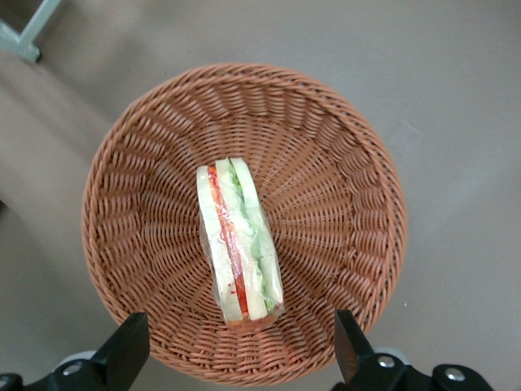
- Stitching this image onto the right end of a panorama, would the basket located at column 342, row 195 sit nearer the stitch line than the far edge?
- No.
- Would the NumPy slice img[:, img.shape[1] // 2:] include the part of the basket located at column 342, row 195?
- Yes.
